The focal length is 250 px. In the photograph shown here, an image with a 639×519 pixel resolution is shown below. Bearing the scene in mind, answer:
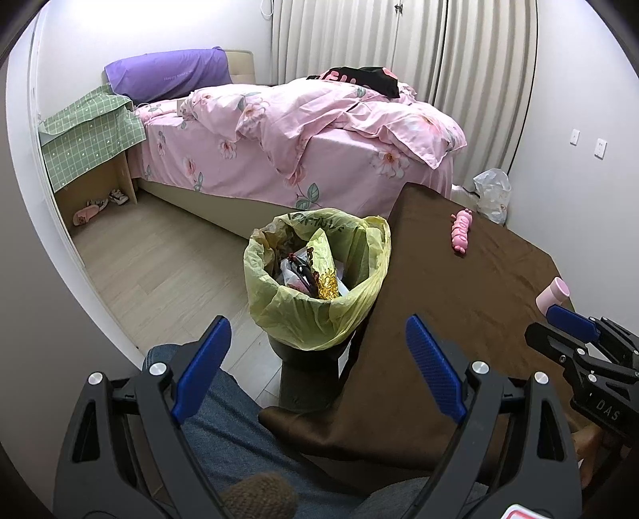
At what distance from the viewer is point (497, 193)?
142.5 cm

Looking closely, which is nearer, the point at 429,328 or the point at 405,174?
the point at 429,328

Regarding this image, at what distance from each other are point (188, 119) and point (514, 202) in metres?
2.259

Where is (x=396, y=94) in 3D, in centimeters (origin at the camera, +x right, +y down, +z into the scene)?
(33.5, -67.2, 82.6)

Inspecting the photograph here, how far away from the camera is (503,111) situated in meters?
1.420

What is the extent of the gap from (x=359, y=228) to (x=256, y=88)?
664mm

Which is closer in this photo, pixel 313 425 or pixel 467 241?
pixel 313 425

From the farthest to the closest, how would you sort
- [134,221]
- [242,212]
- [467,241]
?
[134,221]
[242,212]
[467,241]

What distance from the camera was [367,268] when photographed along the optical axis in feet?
1.366

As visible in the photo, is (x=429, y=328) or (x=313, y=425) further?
(x=313, y=425)

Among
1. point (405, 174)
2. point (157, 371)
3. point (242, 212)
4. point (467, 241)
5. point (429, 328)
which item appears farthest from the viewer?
point (242, 212)

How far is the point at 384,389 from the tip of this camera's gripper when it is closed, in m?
0.144

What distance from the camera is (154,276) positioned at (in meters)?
0.923

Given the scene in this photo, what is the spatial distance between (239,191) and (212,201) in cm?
22.5

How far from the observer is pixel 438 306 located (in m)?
0.299

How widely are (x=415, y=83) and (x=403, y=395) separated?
95.24 inches

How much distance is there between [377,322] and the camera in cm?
27.3

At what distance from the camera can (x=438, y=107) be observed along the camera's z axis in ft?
5.685

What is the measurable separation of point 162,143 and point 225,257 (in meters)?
0.746

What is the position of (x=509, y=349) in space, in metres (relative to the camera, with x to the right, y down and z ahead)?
(0.278, 0.136, 0.253)

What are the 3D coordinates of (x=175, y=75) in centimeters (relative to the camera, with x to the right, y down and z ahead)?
(-110.1, -139.9, 128.4)

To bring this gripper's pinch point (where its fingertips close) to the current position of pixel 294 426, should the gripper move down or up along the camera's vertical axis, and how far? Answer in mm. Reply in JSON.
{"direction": "down", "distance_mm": 156}

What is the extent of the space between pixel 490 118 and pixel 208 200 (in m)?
2.346

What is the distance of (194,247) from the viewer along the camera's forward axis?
108.3 cm

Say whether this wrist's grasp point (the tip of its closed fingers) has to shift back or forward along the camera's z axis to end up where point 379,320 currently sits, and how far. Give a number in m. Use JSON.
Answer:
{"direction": "forward", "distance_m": 0.144}

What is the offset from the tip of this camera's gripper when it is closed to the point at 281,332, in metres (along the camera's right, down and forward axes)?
(-0.050, 0.076, 0.207)

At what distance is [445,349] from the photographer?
0.262 feet
